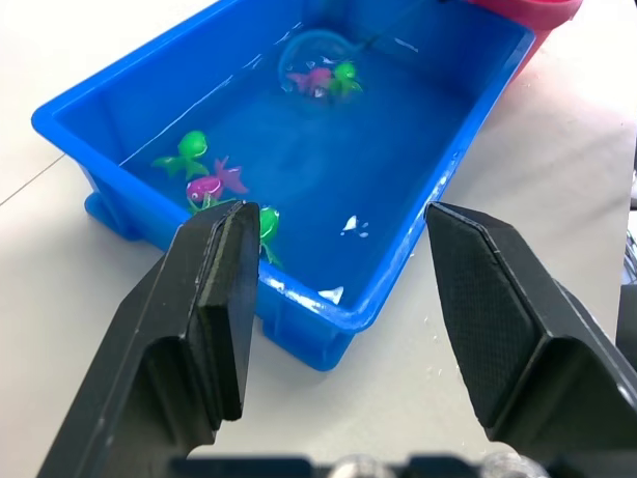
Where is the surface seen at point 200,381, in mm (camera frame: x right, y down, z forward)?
(-17, 21, 60)

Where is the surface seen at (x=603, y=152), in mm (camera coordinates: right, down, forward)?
(258, -78, 364)

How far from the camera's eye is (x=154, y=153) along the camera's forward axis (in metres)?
0.252

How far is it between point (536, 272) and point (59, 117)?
214mm

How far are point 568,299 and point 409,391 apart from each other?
0.173 m

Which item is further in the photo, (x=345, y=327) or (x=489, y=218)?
(x=345, y=327)

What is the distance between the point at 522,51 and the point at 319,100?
0.494ft

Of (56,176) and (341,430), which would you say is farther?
(56,176)

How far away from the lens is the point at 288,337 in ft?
0.684

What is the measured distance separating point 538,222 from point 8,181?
1.228 feet

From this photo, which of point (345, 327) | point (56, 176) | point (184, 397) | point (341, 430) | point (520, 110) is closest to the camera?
point (184, 397)

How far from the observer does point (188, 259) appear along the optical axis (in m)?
0.064

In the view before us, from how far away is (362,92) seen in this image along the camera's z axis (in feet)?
1.051

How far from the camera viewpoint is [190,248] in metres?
0.066

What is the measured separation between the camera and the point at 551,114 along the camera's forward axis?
1.272ft

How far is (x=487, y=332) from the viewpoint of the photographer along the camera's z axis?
6.8cm

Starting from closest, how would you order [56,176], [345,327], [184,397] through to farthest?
[184,397] < [345,327] < [56,176]

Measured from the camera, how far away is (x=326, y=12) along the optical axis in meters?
0.334

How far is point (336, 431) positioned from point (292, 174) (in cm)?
15.5

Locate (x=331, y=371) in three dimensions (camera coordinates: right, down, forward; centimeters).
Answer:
(0.7, 7.1, 22.0)

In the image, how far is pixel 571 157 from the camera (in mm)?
355

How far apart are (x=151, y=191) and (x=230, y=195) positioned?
0.075m

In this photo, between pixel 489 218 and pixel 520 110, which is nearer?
pixel 489 218
